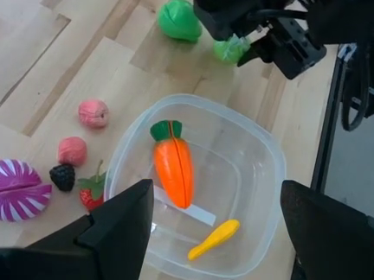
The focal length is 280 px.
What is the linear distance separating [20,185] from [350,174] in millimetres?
1556

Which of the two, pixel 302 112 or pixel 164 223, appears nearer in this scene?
pixel 164 223

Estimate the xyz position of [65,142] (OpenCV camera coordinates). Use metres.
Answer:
(-0.121, 0.003, 0.280)

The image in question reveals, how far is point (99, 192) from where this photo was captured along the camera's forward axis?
0.858 feet

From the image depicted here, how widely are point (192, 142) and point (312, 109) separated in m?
0.192

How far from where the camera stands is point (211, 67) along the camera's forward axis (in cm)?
38.0

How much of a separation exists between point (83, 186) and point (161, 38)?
8.69 inches

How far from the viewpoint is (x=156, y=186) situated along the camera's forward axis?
0.306 metres

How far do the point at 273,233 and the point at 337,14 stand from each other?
22.8 cm

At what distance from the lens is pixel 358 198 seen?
54.57 inches

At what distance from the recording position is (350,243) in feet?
0.216

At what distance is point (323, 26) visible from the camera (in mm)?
199

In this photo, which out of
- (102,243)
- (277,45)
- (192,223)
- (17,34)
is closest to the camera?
(102,243)

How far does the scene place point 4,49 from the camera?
12.50 inches

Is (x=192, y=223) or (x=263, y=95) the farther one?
(x=263, y=95)

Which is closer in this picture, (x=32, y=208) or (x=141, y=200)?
(x=141, y=200)

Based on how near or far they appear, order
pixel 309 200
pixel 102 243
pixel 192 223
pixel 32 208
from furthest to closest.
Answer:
1. pixel 192 223
2. pixel 32 208
3. pixel 309 200
4. pixel 102 243

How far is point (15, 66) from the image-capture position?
31.4cm

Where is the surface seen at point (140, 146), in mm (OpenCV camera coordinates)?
(-53, 7, 317)

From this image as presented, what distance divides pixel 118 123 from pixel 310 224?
268mm

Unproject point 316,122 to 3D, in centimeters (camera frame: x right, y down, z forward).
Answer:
(18.4, -2.5, 39.3)

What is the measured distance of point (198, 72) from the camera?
372 millimetres

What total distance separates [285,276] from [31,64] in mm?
371
